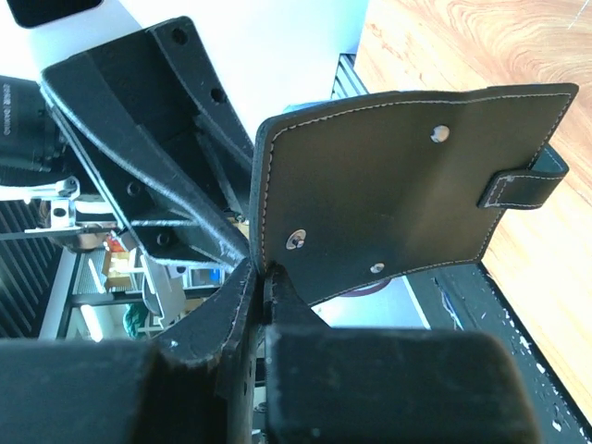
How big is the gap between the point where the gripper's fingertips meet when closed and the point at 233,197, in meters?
0.064

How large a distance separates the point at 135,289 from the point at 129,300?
131 mm

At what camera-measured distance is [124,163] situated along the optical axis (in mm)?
162

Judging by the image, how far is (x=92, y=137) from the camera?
16.0cm

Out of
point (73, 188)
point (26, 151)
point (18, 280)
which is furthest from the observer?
point (18, 280)

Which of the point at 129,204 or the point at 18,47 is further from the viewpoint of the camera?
the point at 18,47

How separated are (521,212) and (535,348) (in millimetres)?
115

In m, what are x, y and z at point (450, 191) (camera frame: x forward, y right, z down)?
(0.163, 0.062, -0.013)

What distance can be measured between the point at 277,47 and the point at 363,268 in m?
0.644

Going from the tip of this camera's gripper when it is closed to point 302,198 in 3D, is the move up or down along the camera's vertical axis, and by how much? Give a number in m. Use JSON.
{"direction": "up", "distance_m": 0.025}

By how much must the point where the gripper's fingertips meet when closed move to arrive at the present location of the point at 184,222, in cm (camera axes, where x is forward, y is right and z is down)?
(2.3, -3.7, -1.7)

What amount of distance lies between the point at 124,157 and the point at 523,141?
0.160 meters

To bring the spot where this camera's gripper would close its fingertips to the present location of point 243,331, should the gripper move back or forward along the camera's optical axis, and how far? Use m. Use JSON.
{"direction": "back", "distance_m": 0.067}

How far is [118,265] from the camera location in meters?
4.192

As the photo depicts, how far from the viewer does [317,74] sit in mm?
777

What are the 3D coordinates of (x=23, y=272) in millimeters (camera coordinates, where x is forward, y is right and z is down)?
(3704, -2638, 488)

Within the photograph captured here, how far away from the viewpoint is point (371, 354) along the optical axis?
1.32 inches

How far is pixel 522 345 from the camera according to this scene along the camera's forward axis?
13.82 inches

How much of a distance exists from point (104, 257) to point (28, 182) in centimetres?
450.8

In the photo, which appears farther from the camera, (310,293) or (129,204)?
(129,204)

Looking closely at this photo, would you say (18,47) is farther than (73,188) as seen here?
Yes

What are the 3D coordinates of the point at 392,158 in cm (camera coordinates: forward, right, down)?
(14.3, 3.4, -2.3)

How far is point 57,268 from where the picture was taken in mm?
4310

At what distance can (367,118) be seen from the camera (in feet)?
0.423

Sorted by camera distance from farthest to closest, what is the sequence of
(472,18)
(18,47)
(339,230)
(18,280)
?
(18,280) > (18,47) > (472,18) > (339,230)

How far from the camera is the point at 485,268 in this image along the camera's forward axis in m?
0.394

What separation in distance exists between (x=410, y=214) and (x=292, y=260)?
0.054 metres
